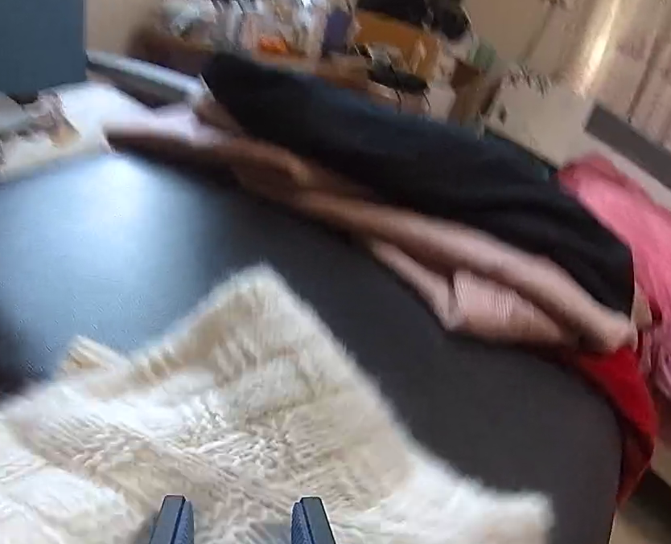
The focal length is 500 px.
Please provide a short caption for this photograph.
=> Assorted fabric items rest on a dark surface in a cluttered room.
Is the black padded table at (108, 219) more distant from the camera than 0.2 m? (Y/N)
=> Y
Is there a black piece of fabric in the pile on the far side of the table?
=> Yes, there is.
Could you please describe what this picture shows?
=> A cream-coloured textured fabric lies in front of the gripper on a dark, smooth surface, with black, pinkish-brown and red fabrics heaped along the far edge and a blurred, cluttered room behind.
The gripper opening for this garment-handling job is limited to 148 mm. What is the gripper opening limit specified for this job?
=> 148 mm
